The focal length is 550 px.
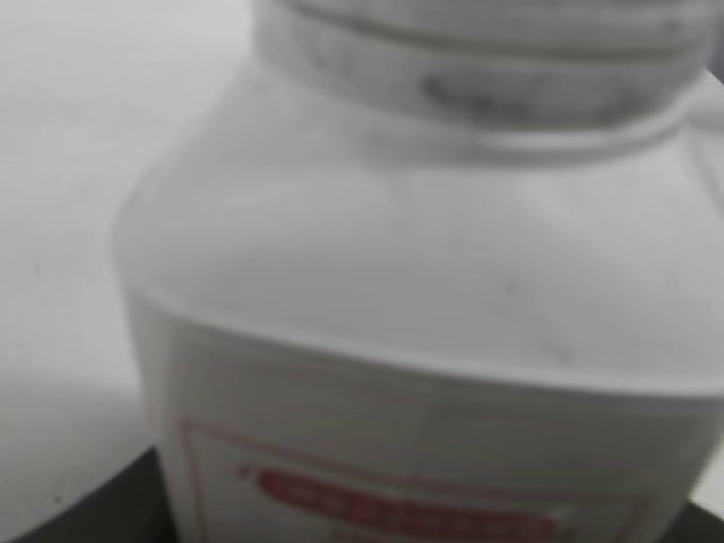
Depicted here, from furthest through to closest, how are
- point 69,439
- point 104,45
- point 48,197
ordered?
point 104,45, point 48,197, point 69,439

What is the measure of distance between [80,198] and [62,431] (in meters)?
0.09

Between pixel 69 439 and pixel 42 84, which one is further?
pixel 42 84

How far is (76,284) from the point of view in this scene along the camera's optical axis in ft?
0.59

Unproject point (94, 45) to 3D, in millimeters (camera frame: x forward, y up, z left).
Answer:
(284, 106, 137)

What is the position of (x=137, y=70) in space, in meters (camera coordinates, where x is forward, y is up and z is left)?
(0.274, 0.091, 0.112)

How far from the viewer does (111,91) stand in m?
0.26

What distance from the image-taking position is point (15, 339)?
161 millimetres

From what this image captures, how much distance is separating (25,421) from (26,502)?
2.2 centimetres

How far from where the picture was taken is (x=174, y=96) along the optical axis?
26.5cm

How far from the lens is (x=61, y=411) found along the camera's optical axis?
15.0cm

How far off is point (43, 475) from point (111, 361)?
0.03 m

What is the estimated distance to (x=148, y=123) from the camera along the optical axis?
246mm

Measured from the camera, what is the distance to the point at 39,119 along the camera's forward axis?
0.23 meters

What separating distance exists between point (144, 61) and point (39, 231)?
12.7 centimetres

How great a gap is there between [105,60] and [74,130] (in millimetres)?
61

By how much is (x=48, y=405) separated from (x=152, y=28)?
225mm

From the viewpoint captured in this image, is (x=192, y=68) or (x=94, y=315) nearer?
(x=94, y=315)

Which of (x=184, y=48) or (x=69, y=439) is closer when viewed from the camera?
(x=69, y=439)

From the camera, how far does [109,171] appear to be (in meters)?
0.22

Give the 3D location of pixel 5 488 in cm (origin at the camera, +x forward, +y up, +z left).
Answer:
(13.4, -5.6, 8.6)

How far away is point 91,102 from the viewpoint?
24.9 centimetres

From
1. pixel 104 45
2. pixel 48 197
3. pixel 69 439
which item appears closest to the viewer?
pixel 69 439
